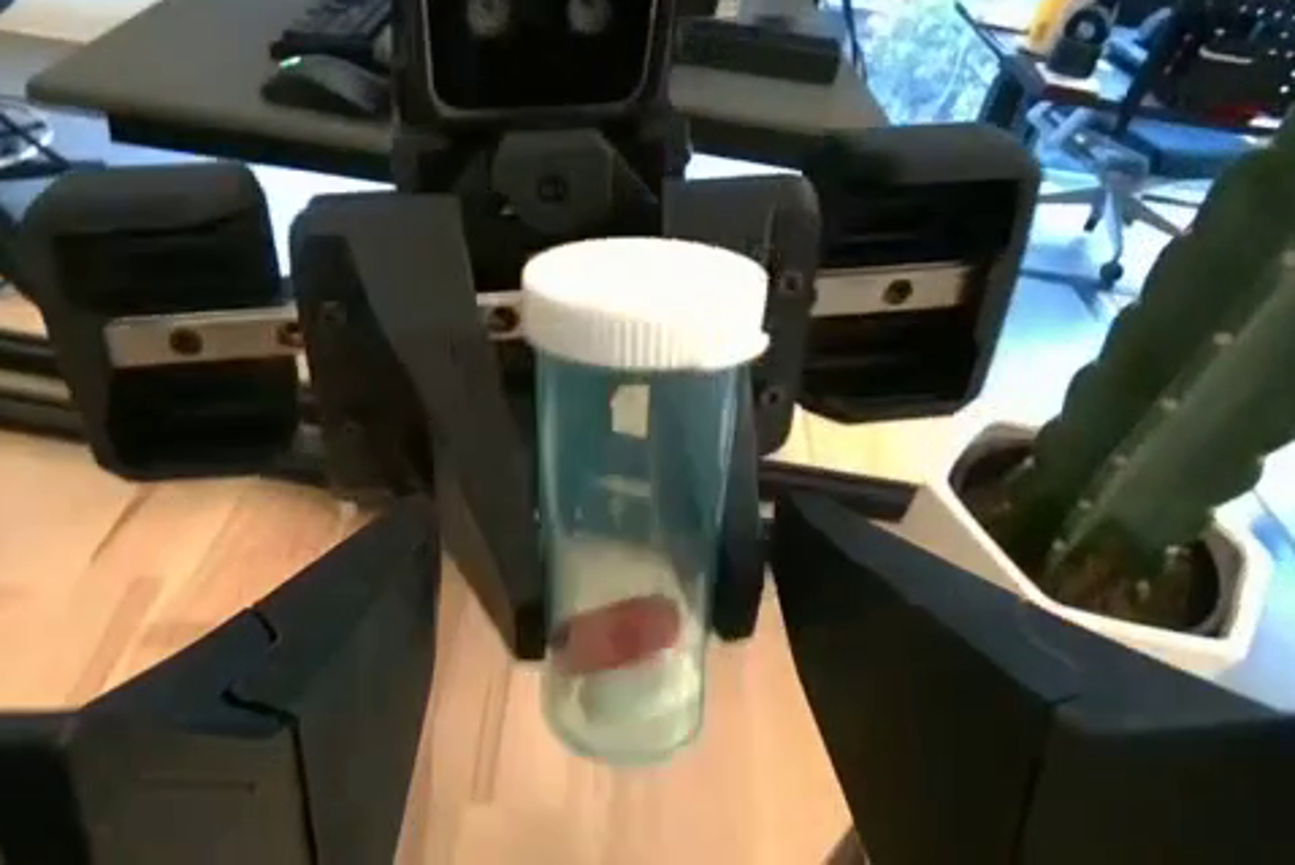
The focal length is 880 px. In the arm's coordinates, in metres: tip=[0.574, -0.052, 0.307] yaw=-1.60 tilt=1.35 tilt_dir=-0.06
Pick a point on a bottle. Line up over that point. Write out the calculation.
Bottle: at (643, 513)
Where the gripper would land: (623, 524)
Error right in the picture ≈ -0.001 m
Error up in the picture ≈ -0.009 m
Picture right, in the arm's axes = (cos(yaw), sin(yaw)) = (cos(-1.60), sin(-1.60)) = (-0.029, -1.000)
Picture up, in the arm's axes = (-sin(yaw), cos(yaw)) = (1.000, -0.029)
Move = error right × picture right + error up × picture up = -0.001 × (-0.029, -1.000) + (-0.009) × (1.000, -0.029) = (-0.009, 0.001) m
New position = tip + move = (0.574, -0.052) + (-0.009, 0.001) = (0.565, -0.051) m
Length of the move = √((-0.009)² + 0.001²) = 0.009 m
Lined up before moving (within 0.02 m)? 0.009 < 0.02, so yes
